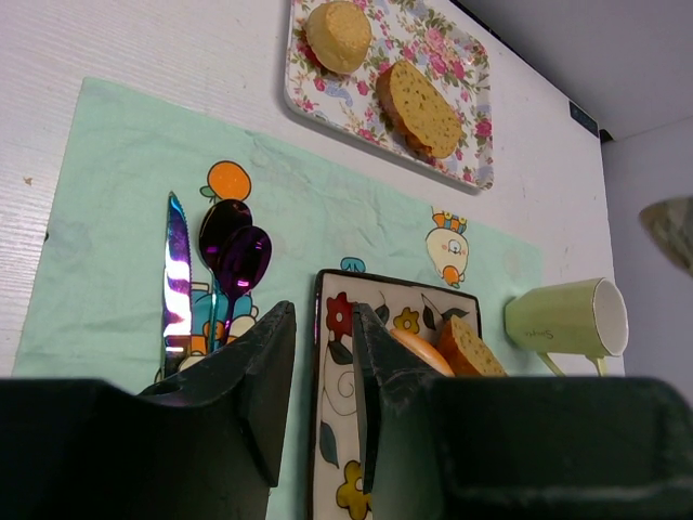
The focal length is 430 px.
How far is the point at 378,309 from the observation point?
0.387 metres

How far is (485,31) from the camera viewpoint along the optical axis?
611 mm

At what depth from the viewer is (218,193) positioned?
32.7 cm

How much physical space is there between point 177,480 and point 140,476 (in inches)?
0.41

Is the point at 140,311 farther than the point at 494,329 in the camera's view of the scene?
No

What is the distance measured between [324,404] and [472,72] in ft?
1.549

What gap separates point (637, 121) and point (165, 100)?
0.850 meters

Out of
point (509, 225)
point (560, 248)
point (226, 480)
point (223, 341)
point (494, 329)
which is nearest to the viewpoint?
point (226, 480)

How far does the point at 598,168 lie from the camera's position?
775 millimetres

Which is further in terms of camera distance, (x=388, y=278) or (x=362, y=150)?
(x=362, y=150)

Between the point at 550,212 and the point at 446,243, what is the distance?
10.17 inches

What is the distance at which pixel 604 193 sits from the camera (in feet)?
2.534

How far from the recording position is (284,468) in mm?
320

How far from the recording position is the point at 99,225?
275 mm

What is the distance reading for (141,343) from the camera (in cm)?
27.8

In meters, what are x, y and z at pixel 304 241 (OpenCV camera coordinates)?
(-0.029, -0.020, 0.365)

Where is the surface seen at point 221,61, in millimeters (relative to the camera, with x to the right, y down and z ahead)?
(-96, -167, 347)

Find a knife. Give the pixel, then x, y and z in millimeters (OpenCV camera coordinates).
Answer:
(177, 271), at (-113, 5, 299)
